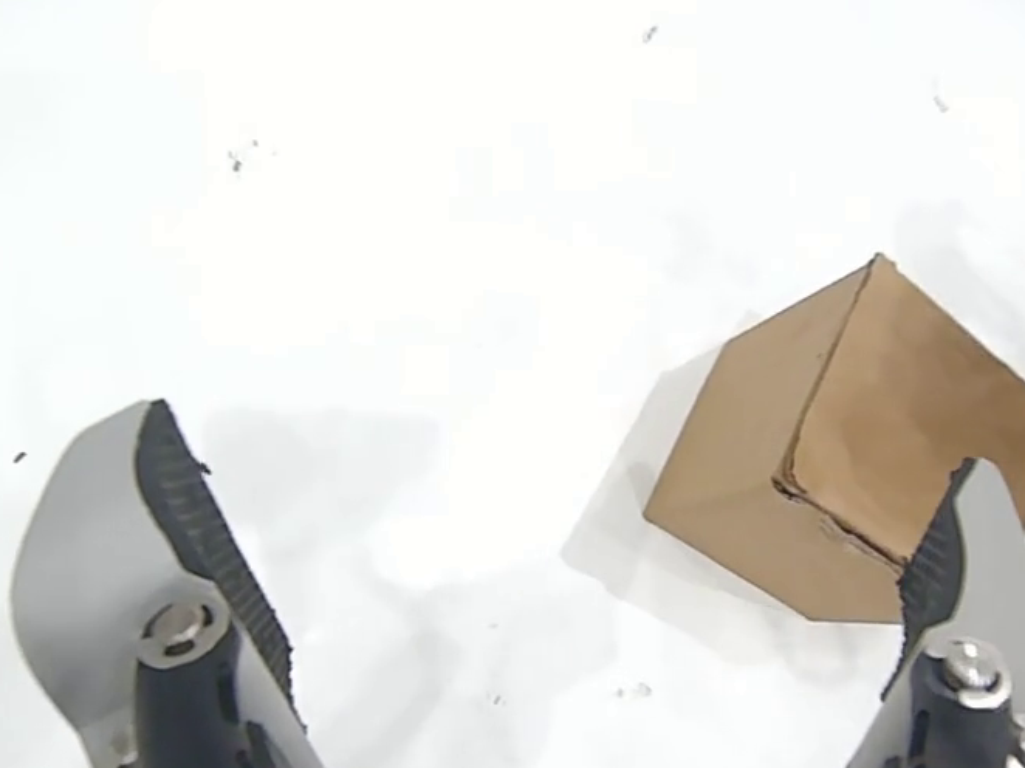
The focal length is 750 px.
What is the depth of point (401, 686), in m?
0.226
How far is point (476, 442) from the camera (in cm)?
24.9
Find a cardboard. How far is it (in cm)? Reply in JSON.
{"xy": [827, 428], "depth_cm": 19.9}
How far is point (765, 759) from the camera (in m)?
0.262
